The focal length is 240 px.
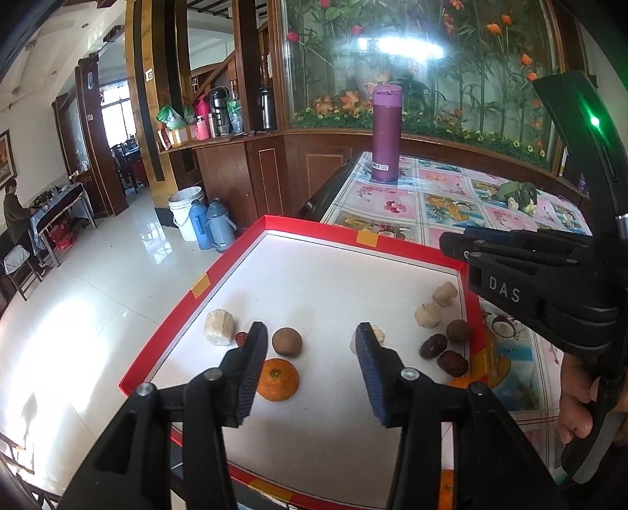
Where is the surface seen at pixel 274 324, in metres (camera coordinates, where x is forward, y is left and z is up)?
(0.207, 0.033, -0.052)

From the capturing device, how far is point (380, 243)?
0.891 ft

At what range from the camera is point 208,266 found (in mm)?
1512

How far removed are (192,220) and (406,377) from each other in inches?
68.11

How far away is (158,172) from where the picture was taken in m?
1.674

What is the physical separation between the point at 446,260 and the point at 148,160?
2.280 metres

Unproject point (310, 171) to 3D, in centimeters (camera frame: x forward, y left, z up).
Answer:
(143.1, 0.9, 58.4)

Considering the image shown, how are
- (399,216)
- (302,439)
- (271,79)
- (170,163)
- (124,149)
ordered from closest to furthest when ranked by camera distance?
(302,439), (399,216), (271,79), (170,163), (124,149)

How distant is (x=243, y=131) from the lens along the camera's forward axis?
1.370 meters

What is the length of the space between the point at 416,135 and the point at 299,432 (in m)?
1.415

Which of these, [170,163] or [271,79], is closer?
[271,79]

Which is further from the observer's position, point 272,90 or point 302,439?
point 272,90

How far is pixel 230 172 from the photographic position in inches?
55.76

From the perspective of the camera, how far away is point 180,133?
4.566ft

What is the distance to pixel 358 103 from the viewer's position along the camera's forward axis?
1.120 meters

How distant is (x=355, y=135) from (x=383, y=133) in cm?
88.0

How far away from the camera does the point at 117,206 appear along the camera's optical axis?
2.521 m
